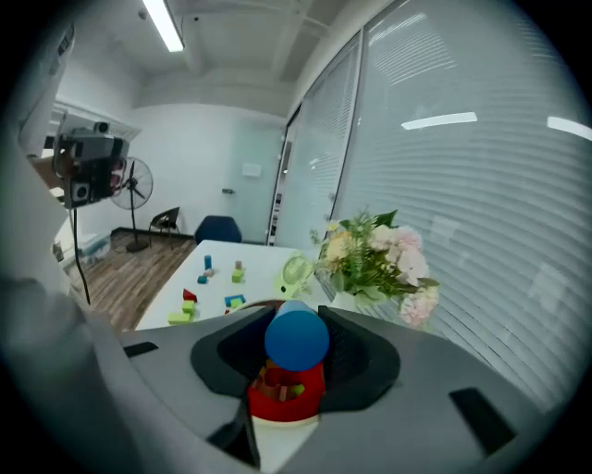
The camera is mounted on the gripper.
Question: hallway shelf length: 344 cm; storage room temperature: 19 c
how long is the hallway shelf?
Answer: the hallway shelf is 344 cm long.

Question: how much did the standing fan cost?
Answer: i can't tell the fan's price from a photo.

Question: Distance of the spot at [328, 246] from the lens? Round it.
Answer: around 26 cm

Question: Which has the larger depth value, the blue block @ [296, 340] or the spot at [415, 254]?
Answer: the spot at [415, 254]

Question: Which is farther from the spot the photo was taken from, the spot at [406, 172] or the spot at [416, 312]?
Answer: the spot at [406, 172]

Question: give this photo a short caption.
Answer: gripper holding a blue object over a table

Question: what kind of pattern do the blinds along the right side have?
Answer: they have thin, narrow stripes formed by the slats.

